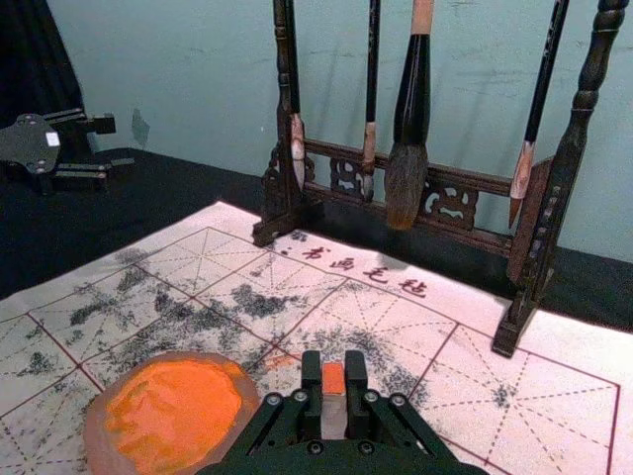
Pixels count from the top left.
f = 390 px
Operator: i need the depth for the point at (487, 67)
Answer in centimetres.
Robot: 36.7 centimetres or so.
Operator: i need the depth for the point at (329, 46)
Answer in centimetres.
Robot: 45.5 centimetres or so.
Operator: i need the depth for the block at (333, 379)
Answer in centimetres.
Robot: 15.0 centimetres or so.
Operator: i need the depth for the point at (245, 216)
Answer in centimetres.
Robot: 48.1 centimetres or so.
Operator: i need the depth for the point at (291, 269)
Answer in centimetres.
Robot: 37.5 centimetres or so.
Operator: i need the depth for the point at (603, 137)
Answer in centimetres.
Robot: 33.2 centimetres or so.
